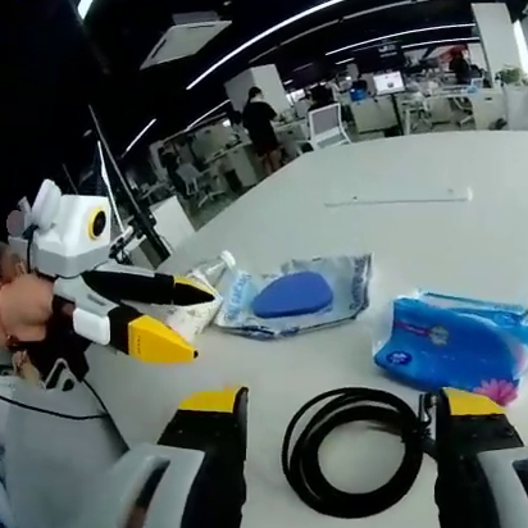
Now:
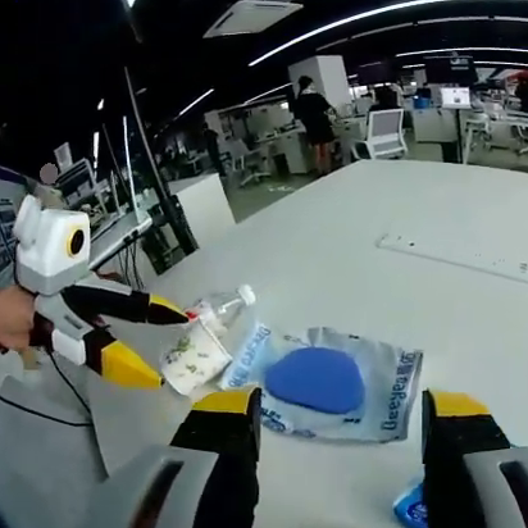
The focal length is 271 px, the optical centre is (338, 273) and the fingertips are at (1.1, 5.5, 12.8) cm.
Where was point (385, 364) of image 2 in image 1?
[344, 270]
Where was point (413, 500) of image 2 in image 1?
[389, 350]
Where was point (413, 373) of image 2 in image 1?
[366, 266]
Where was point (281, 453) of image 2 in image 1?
[272, 354]
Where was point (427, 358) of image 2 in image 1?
[376, 258]
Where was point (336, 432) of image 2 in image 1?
[314, 322]
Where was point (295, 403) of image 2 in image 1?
[279, 315]
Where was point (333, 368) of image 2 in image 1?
[304, 284]
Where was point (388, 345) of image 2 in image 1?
[344, 257]
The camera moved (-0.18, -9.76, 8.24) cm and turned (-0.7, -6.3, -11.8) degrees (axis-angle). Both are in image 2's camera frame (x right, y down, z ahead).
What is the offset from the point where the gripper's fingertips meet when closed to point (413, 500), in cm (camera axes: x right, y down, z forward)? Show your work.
Same point in image 1: (389, 350)
Lens distortion: too large to triangulate
Depth by eye ≈ 14.7 cm
Right of the camera ≈ 5.8 cm
Down from the camera ≈ 17.5 cm
From the fingertips = (right, down, depth) − fingertips = (5.8, 17.5, 14.7) − (1.1, 5.5, 12.8) = (4.7, 12.0, 1.9) cm
Would the fingertips close on that exact spot? no
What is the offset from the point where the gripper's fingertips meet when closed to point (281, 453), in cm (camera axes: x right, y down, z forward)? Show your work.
Same point in image 1: (272, 354)
Lens distortion: too large to triangulate
Depth by eye ≈ 21.2 cm
Right of the camera ≈ -5.4 cm
Down from the camera ≈ 17.1 cm
From the fingertips = (right, down, depth) − fingertips = (-5.4, 17.1, 21.2) − (1.1, 5.5, 12.8) = (-6.5, 11.6, 8.4) cm
Would the fingertips close on that exact spot? no
